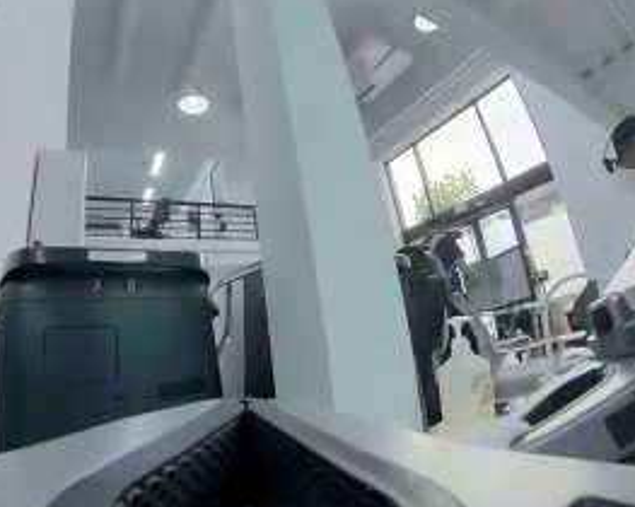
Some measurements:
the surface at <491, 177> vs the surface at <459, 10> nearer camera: The surface at <459, 10>.
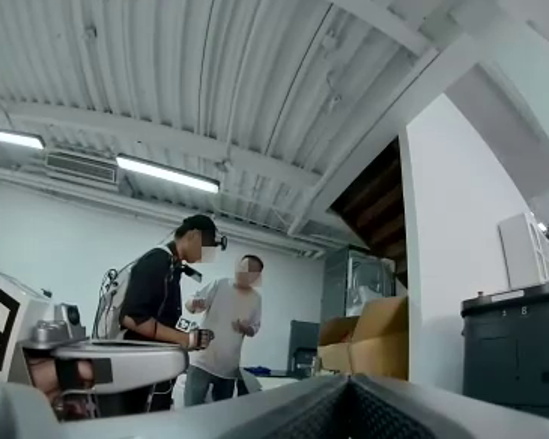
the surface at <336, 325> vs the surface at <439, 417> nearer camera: The surface at <439, 417>.
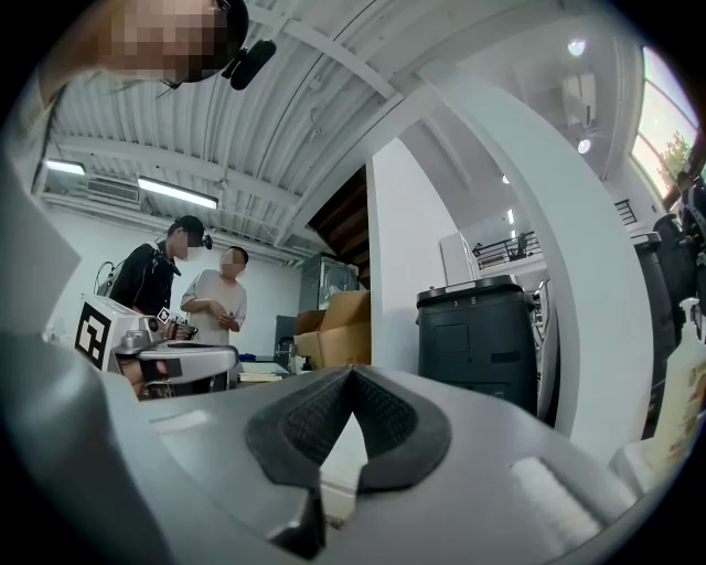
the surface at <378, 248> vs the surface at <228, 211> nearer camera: The surface at <378, 248>.
